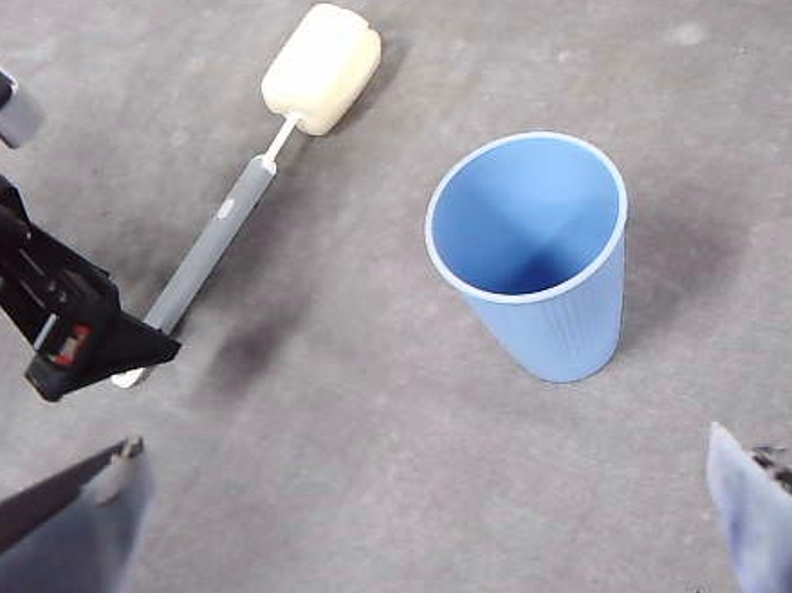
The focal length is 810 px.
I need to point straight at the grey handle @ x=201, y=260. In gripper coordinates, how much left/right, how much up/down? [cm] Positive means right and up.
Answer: -14.6, -8.4
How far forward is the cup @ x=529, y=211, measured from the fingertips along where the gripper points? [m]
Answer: 0.259
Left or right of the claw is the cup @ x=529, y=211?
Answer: right
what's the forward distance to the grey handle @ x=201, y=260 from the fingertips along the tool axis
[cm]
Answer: 36.3
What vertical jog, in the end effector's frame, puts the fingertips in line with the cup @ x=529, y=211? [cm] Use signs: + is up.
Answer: -2.6
